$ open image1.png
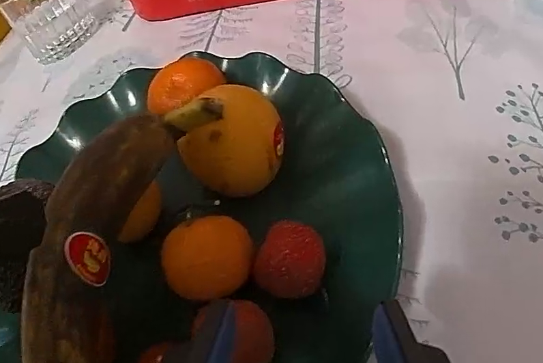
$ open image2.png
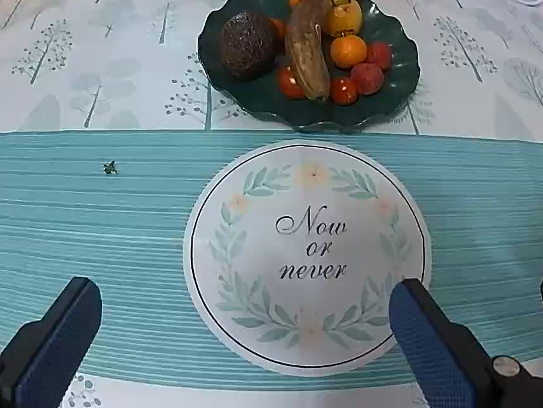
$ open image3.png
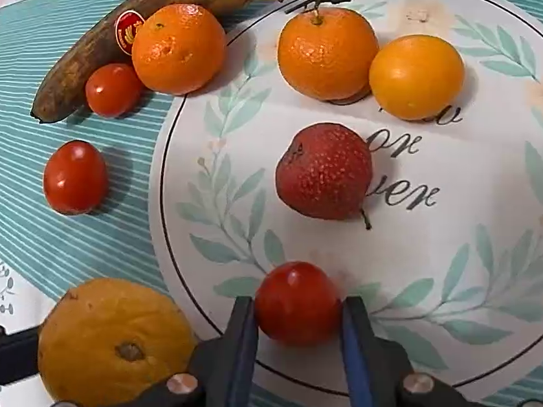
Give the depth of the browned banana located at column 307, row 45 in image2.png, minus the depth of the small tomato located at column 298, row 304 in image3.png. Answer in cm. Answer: 22.8 cm
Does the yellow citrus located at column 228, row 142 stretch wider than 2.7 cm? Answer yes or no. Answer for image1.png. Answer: yes
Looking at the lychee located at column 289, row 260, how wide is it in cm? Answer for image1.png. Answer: about 2.8 cm
